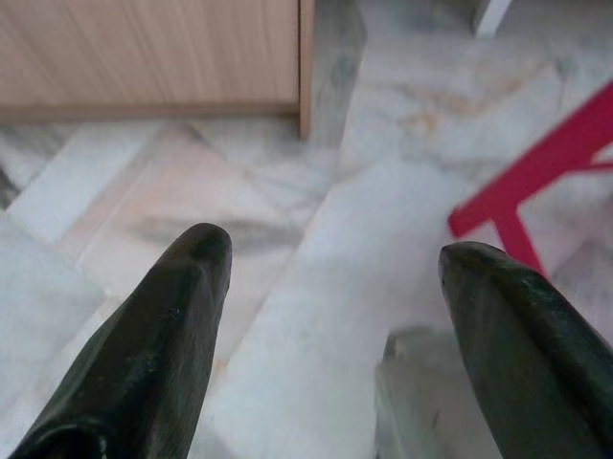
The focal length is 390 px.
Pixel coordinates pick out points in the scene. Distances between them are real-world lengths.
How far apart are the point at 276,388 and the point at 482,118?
59.4cm

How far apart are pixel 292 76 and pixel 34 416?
55.5 cm

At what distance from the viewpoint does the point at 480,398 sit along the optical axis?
0.081 metres

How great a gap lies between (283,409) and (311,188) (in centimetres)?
33.0

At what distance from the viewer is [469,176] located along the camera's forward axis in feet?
2.151

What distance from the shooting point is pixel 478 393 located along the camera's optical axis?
8.2cm

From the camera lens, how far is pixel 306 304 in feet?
1.807

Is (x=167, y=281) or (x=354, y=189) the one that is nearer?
(x=167, y=281)

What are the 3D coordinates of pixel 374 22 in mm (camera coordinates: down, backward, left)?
(-438, -826, -139)

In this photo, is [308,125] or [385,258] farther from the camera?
[308,125]

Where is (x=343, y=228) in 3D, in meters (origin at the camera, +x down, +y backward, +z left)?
(0.000, -0.606, -0.054)

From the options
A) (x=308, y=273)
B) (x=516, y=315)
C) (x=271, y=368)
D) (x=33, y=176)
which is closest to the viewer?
(x=516, y=315)

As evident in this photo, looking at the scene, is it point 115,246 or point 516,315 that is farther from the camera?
point 115,246

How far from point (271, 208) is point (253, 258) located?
8.8 cm

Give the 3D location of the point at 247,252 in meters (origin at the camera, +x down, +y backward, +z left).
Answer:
(0.038, -0.584, 0.091)

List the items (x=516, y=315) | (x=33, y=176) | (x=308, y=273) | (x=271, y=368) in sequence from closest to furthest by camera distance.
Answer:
(x=516, y=315) → (x=271, y=368) → (x=308, y=273) → (x=33, y=176)

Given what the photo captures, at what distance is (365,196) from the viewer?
631mm

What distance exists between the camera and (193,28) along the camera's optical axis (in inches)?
18.37

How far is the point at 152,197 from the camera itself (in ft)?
2.044

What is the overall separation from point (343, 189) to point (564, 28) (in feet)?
2.145

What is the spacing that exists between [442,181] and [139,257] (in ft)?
1.627

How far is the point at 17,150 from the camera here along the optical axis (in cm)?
65.5

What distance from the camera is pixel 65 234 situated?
23.34 inches
